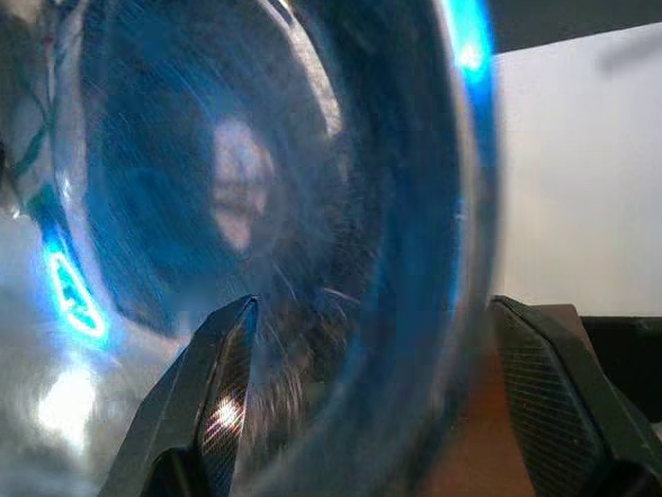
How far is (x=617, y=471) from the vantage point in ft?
0.215

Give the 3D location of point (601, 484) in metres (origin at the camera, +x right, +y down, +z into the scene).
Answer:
(0.040, 0.035, 0.067)

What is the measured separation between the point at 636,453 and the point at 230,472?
0.202 feet

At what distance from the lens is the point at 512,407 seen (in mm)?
110

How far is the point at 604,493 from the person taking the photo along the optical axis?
0.222ft

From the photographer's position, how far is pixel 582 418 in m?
0.072

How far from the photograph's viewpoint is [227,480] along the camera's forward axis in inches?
2.92

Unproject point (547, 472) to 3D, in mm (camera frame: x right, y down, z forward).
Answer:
(39, 40, 81)

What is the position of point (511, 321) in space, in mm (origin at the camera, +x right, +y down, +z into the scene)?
(40, 16, 100)

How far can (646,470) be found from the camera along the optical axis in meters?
0.064

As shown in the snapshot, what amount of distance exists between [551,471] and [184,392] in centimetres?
6.5

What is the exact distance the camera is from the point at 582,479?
71mm

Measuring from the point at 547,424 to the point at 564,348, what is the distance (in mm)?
14

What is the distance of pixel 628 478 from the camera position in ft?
0.213

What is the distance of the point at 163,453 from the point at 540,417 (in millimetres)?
66

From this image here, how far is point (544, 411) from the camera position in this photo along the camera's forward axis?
8.3cm
